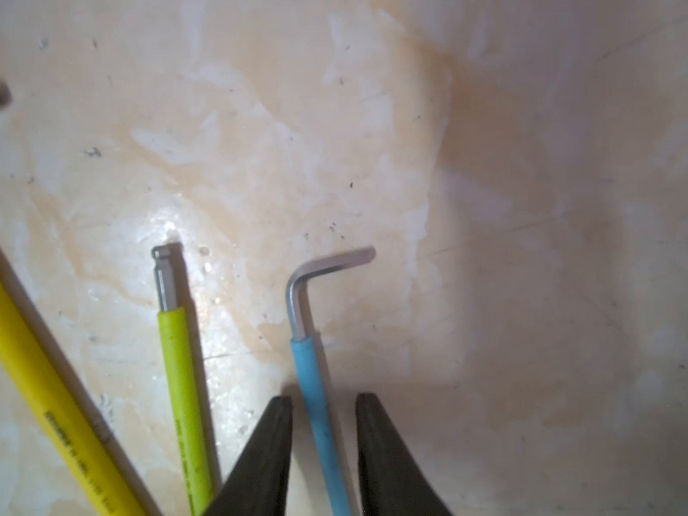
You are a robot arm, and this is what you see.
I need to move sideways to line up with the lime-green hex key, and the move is 5 cm left.
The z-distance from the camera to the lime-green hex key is 9 cm.
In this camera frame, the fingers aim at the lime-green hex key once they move up.
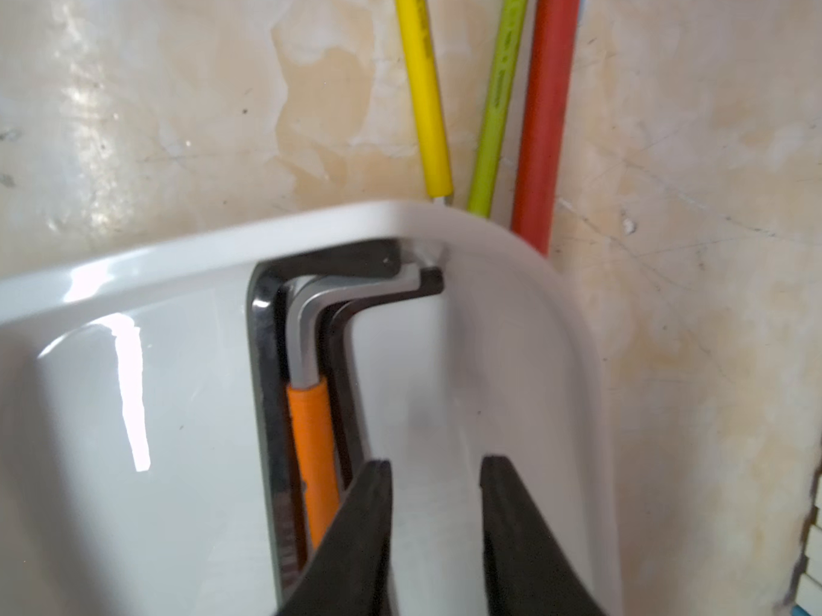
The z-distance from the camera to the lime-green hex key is 14 cm.
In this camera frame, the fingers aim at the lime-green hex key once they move up.
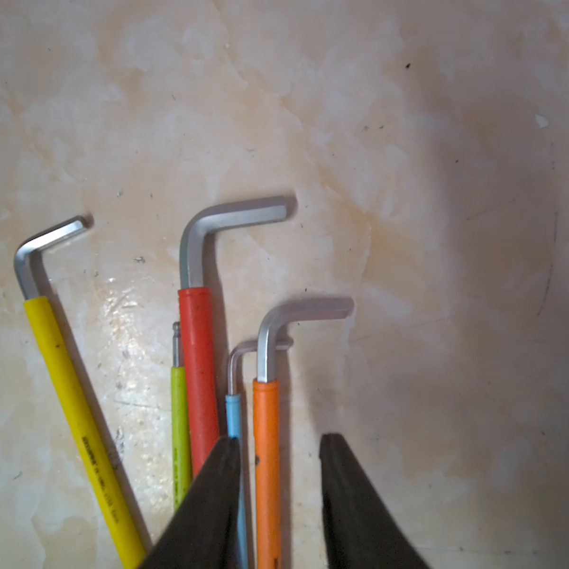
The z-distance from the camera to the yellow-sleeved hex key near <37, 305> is 14 cm.
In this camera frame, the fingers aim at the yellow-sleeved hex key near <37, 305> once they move up.
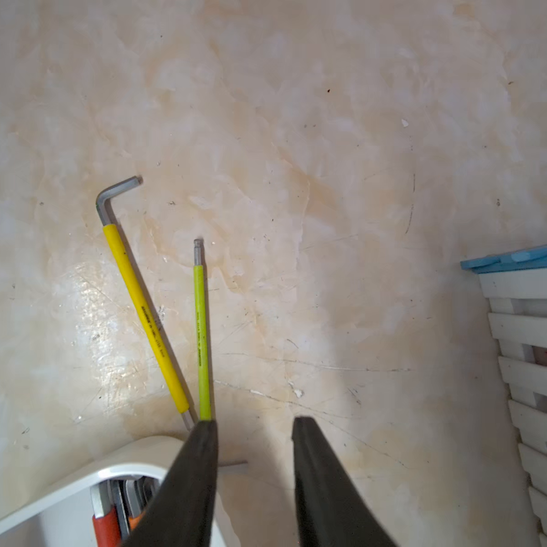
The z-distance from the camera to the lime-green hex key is 24 cm.
